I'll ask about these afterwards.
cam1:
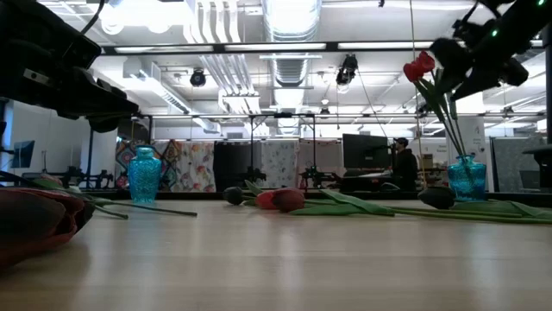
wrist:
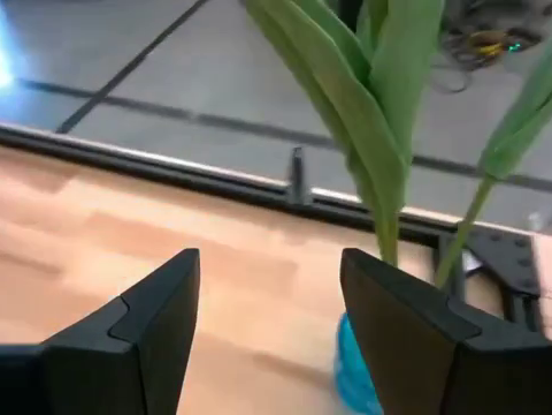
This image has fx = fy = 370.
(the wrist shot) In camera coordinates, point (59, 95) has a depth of two hundred eleven centimetres.
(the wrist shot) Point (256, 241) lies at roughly thirty-eight centimetres from the camera.
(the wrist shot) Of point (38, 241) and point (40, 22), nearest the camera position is point (38, 241).
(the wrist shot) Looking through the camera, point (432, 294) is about eight centimetres away.
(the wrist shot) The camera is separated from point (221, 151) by one hundred seventy-five centimetres.
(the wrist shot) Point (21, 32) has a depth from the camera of two hundred seventy-one centimetres.
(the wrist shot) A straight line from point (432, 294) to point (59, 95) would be two hundred fifty-two centimetres long.
